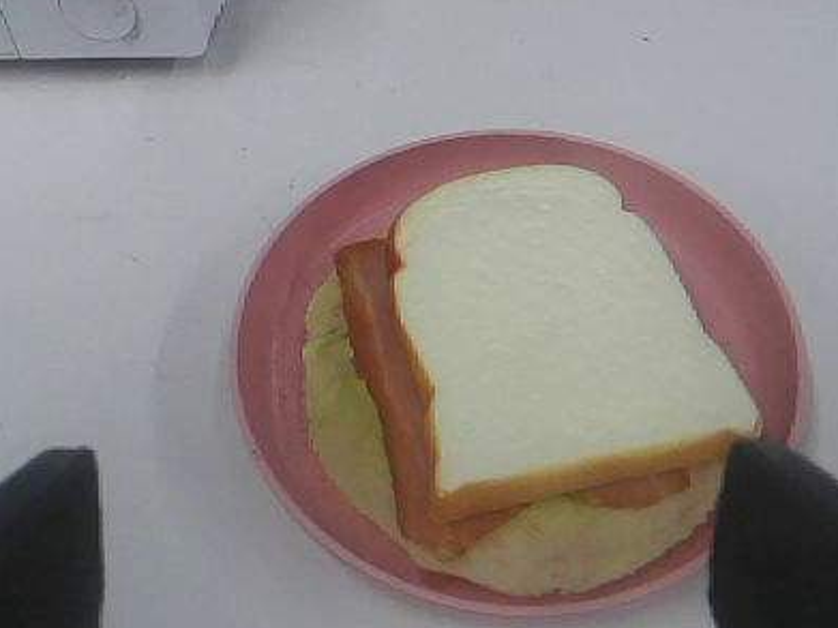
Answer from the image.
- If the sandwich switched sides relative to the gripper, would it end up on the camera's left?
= yes
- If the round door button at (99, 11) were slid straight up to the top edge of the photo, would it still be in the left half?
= yes
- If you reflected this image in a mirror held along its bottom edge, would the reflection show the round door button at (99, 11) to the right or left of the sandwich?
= left
